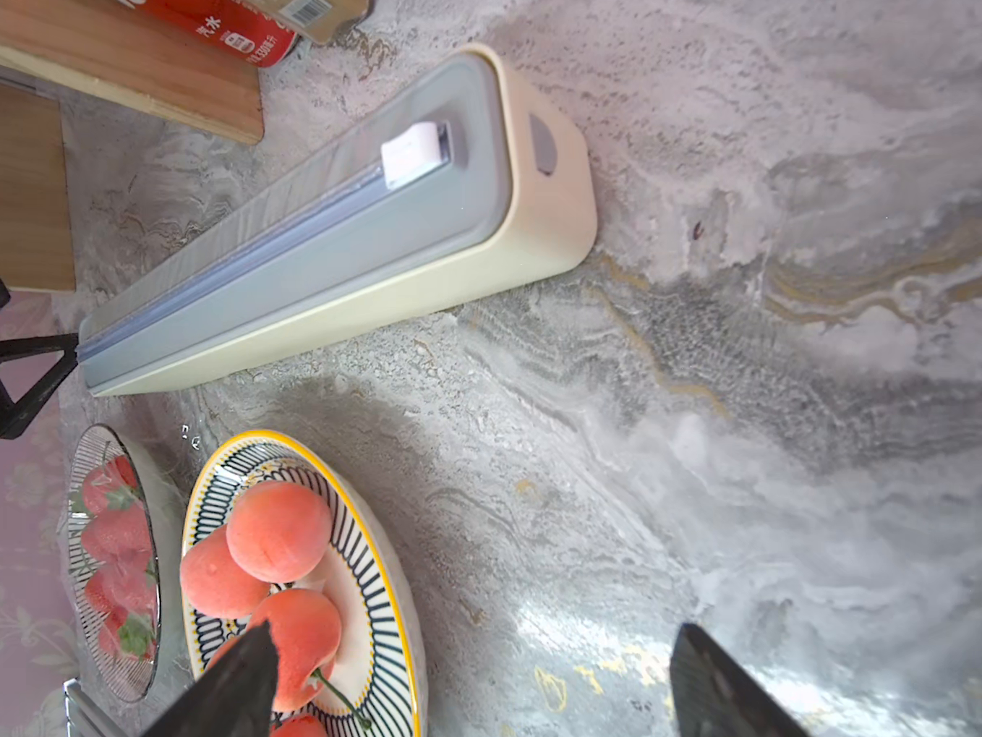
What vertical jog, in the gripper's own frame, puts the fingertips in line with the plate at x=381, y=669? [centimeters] down by 14.3cm
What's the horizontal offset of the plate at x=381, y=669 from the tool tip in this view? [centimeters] left by 4.4cm
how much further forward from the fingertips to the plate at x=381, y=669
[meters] 0.094m
